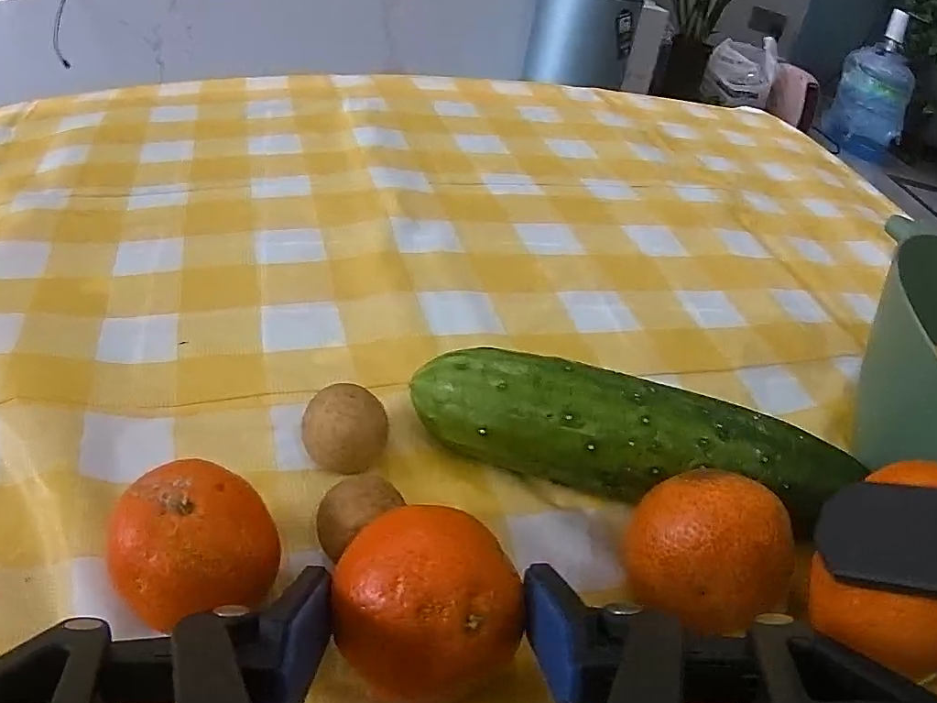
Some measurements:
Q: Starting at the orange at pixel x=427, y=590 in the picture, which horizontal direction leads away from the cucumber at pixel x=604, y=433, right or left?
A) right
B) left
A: B
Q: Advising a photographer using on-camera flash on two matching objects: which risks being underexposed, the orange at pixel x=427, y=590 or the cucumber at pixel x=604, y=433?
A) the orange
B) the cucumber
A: B
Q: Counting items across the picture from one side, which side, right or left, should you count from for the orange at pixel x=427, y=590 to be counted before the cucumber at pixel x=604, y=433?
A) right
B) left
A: B
